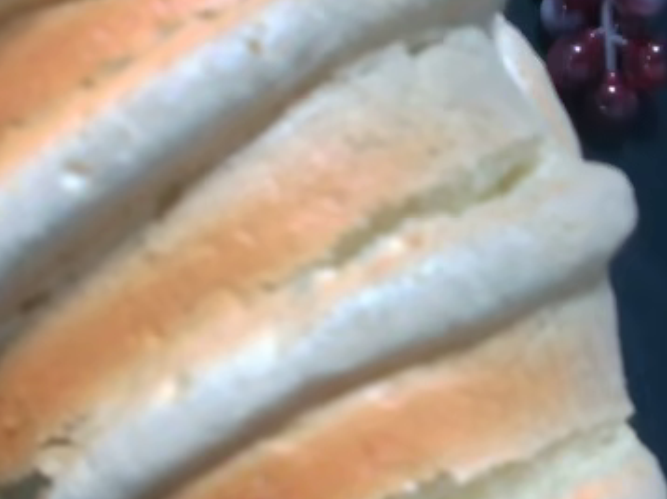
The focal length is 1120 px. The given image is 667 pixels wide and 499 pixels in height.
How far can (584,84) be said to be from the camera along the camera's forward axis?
1.305 ft

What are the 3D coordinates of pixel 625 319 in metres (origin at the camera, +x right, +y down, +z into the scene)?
(0.103, 0.025, 0.400)

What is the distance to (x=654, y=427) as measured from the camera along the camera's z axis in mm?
394

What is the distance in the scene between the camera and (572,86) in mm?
400

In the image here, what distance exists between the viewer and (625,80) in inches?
15.56

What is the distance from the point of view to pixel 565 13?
15.70 inches

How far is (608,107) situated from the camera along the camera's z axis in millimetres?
397

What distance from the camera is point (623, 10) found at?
1.294 ft

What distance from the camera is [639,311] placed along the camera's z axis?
402 mm

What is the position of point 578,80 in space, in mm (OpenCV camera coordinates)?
(85, -58, 397)

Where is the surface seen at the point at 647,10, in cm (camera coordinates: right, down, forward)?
(10.6, -8.1, 39.0)

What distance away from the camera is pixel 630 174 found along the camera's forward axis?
411 mm

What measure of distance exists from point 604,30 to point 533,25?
0.027 metres
